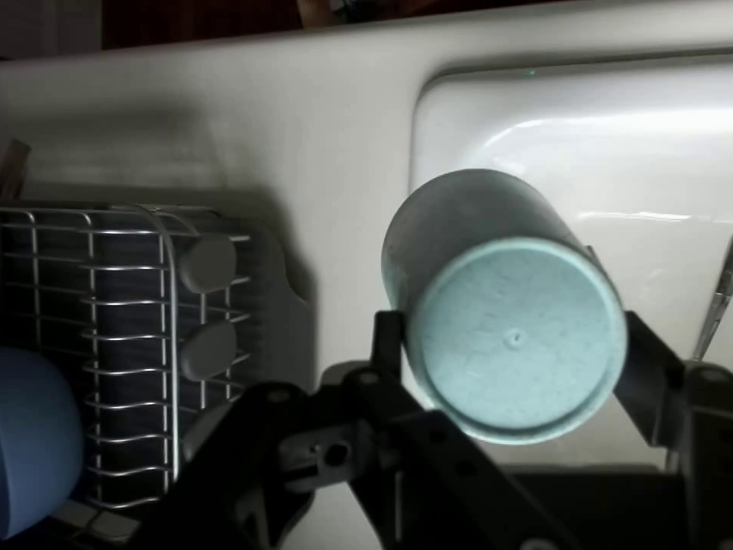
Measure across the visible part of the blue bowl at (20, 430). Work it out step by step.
Actual size ≈ 15.3 cm
Edges: (3, 347), (40, 520)
Apparent size = √((40 − 3)² + (520 − 347)²) = 177 px
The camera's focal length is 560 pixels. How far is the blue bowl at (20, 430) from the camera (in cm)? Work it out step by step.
Distance = focal length × actual size ÷ apparent size = 560 × 15.3 ÷ 177 = 48.4 cm
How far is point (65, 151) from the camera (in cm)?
61.8
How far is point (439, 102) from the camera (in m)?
0.411
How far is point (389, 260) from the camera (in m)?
0.190
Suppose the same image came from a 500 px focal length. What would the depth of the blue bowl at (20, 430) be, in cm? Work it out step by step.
Distance = focal length × actual size ÷ apparent size = 500 × 15.3 ÷ 177 = 43.2 cm
